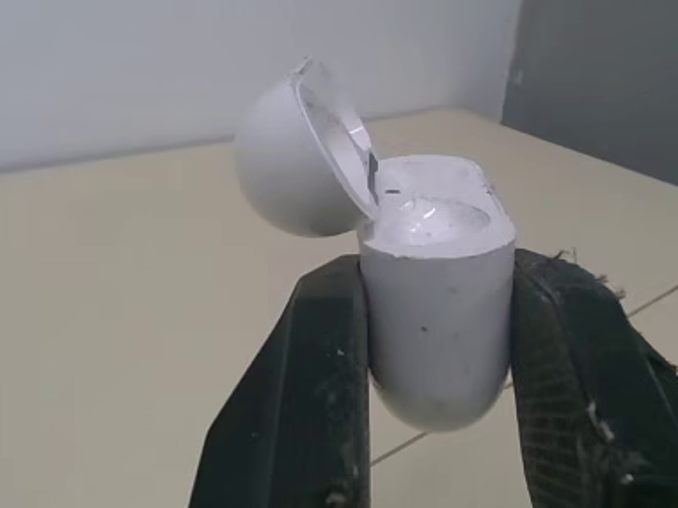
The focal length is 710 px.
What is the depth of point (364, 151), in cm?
9.8
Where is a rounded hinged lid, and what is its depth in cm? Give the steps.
Position in the image: (304, 155)
Opposite edges: (267, 90), (342, 231)
Apparent span = sqrt((342 - 267)^2 + (231 - 90)^2) = 160 px
Physical span ≈ 2.0 cm
Depth = focal length * physical span / apparent span = 710 * 2.0 / 160 = 8.9 cm
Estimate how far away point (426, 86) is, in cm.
83.3
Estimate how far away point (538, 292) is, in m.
0.081
